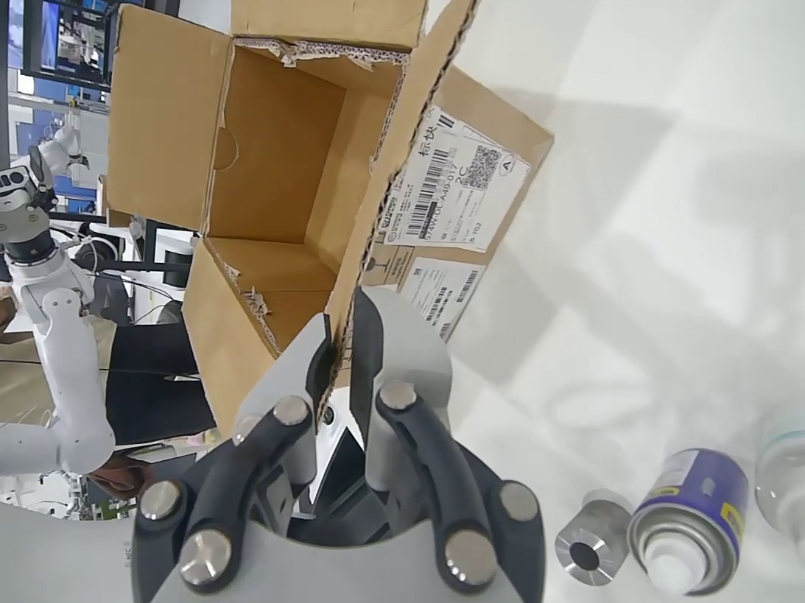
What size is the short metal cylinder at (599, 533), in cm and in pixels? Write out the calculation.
Real span ≈ 5.8 cm
Opposite edges: (571, 576), (619, 505)
Span in the image = √((619 - 571)² + (576 - 505)²) = 86 px
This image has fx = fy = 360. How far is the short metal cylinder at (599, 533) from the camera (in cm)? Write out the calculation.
Depth = focal length × real span / span in the image = 360 × 5.8 / 86 = 24.3 cm
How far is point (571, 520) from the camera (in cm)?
24.9
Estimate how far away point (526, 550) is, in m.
0.063
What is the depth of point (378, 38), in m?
0.194
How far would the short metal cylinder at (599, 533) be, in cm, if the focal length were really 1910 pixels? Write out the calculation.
Depth = focal length × real span / span in the image = 1910 × 5.8 / 86 = 128.8 cm
